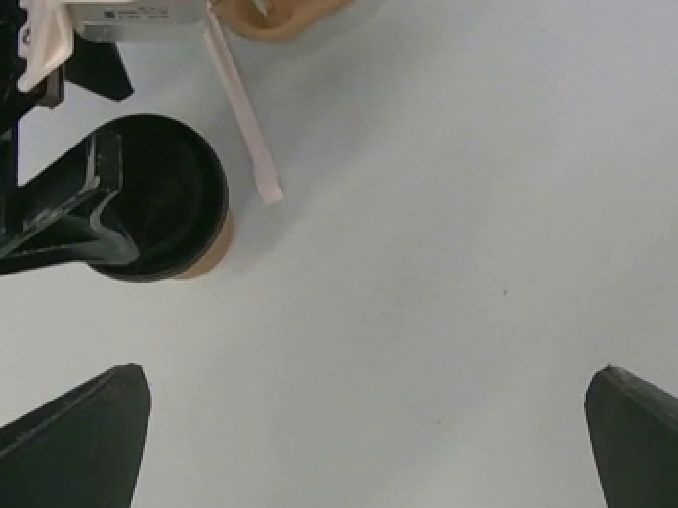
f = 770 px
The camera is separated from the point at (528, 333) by forty-six centimetres.
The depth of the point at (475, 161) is forty-eight centimetres.
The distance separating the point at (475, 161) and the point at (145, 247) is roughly twenty-two centimetres.
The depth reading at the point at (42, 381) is forty-eight centimetres.
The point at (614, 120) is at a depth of forty-eight centimetres.
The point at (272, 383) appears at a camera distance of forty-seven centimetres.
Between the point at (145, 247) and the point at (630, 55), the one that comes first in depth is the point at (145, 247).
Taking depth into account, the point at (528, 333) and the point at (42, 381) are thirty centimetres apart.
